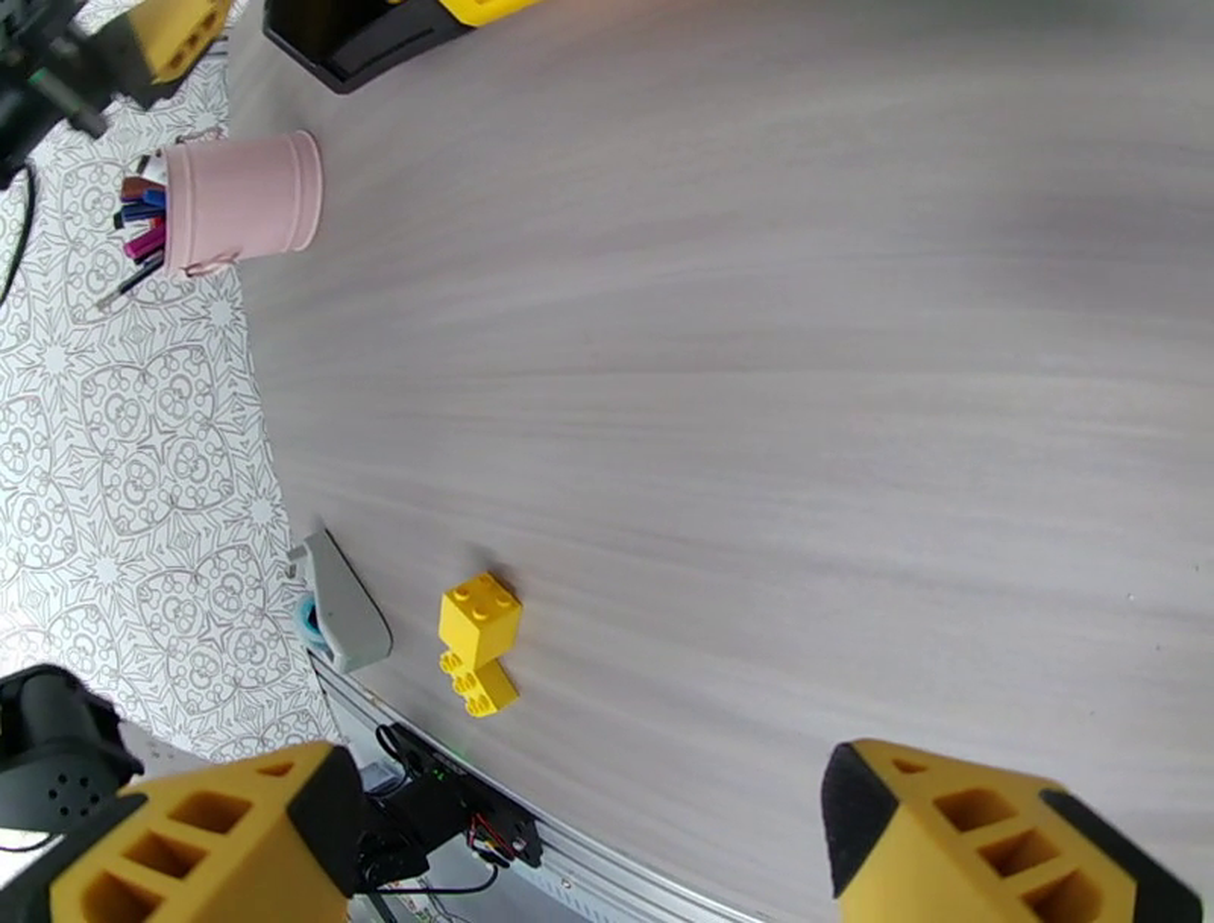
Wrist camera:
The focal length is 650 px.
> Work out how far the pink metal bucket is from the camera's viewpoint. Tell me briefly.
Close to 323 mm.
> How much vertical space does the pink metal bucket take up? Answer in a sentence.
It's 108 mm tall.
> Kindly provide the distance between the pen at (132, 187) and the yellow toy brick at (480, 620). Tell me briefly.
Around 357 mm.
